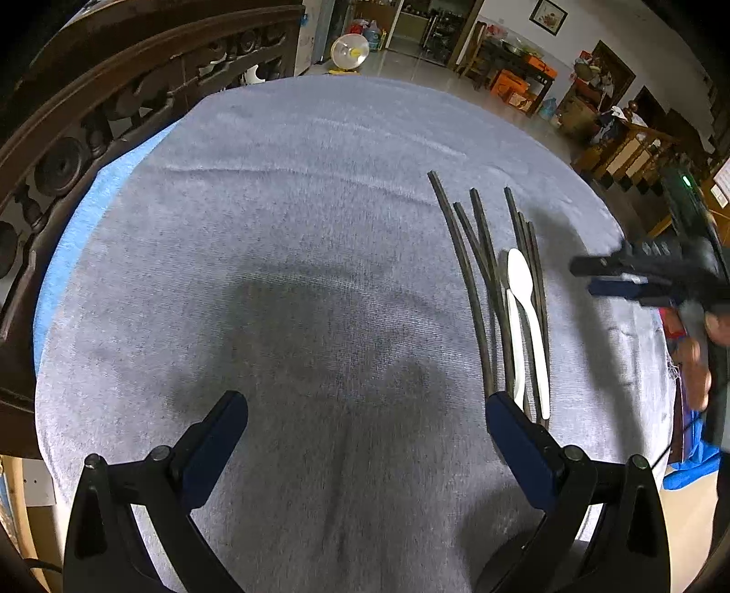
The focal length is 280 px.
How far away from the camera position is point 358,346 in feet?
0.52

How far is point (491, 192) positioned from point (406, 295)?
18.1 centimetres

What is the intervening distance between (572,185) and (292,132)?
0.47 metres

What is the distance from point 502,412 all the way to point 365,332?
0.302 ft

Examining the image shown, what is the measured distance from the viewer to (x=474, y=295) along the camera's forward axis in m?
0.19

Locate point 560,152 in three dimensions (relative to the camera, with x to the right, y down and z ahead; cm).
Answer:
(216.6, -177.7, 210.9)

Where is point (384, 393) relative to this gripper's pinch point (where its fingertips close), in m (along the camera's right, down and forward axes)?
(0.012, 0.009, 0.020)

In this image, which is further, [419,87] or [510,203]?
[419,87]

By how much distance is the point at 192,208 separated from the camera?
0.570 ft

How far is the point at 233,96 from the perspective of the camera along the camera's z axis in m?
0.26

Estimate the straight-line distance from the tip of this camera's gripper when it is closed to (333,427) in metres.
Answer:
0.03

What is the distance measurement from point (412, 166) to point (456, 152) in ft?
0.28

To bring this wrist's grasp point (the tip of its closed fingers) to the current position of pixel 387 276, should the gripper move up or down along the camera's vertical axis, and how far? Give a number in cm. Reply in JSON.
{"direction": "up", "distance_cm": 6.0}

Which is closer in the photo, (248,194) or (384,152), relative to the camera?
(248,194)

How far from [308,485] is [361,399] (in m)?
0.06

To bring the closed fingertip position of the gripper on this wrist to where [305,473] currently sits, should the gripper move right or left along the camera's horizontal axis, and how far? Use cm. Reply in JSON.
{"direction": "left", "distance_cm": 3.0}

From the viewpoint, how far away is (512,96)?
2.34 meters

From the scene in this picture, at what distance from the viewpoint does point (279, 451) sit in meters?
0.13

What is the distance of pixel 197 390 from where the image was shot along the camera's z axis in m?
0.13

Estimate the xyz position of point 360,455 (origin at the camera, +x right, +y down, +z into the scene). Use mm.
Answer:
(-1, 74, 134)

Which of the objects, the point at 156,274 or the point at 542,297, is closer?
the point at 156,274

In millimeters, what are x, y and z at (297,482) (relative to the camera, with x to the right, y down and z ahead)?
(-34, 86, 122)

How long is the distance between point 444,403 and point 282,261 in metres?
0.13

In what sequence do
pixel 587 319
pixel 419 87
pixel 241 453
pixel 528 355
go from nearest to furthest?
pixel 241 453
pixel 528 355
pixel 587 319
pixel 419 87

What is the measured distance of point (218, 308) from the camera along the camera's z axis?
150 mm

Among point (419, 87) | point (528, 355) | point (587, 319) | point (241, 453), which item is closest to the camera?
point (241, 453)

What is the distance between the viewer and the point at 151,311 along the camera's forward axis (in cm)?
13.8
